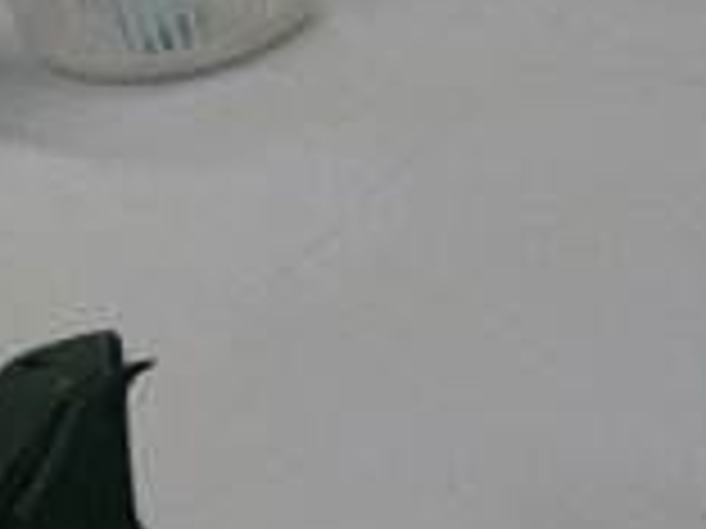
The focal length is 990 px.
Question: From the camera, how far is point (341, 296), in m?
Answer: 0.244 metres

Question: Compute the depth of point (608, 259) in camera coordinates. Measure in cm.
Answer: 23.8 centimetres

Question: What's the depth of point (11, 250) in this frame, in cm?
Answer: 29.0 centimetres

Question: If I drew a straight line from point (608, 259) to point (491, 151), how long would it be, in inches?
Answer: 2.5 inches

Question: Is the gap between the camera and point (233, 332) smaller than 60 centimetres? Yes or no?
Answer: Yes

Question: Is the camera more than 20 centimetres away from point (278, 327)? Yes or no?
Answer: Yes

